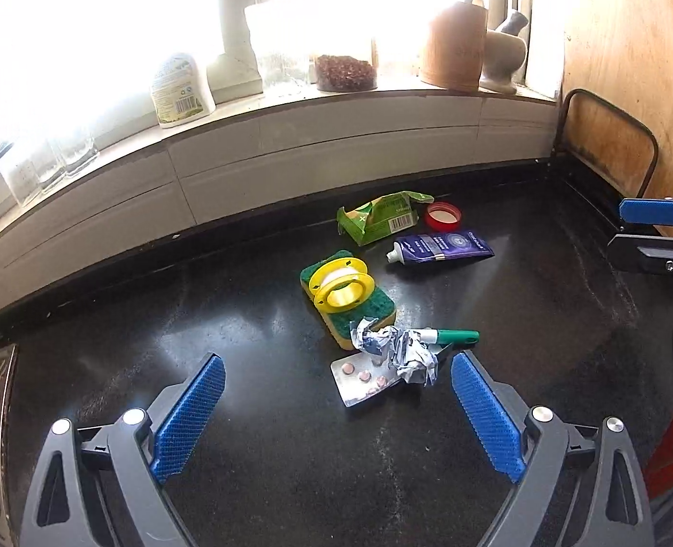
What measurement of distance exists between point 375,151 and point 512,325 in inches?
11.07

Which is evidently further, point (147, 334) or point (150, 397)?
point (147, 334)

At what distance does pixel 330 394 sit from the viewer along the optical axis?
0.824 ft

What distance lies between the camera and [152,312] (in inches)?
12.57

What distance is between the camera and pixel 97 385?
247 millimetres

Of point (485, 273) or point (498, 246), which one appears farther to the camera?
point (498, 246)

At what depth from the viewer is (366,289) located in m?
0.261

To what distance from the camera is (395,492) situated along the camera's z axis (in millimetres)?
187

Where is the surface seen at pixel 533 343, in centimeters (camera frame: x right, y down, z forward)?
(21.5, 7.7, 26.5)

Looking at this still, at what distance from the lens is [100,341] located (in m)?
0.289

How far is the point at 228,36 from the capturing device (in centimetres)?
26.8

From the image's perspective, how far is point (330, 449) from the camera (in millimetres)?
217

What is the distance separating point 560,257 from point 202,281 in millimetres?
506

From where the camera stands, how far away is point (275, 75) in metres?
0.296

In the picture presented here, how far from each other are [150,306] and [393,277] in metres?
0.308

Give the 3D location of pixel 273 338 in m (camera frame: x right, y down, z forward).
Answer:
(-0.064, 0.067, 0.292)

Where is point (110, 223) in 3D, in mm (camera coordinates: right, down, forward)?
(-304, -67, 307)

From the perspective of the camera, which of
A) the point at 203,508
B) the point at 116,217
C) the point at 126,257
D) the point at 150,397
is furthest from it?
the point at 126,257

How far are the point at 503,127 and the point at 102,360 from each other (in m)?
0.694

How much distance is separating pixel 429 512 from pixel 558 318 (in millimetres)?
262

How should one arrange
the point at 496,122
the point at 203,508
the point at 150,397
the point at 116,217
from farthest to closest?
1. the point at 496,122
2. the point at 116,217
3. the point at 150,397
4. the point at 203,508

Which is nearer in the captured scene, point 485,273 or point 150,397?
point 150,397

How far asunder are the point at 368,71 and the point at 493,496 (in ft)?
1.540
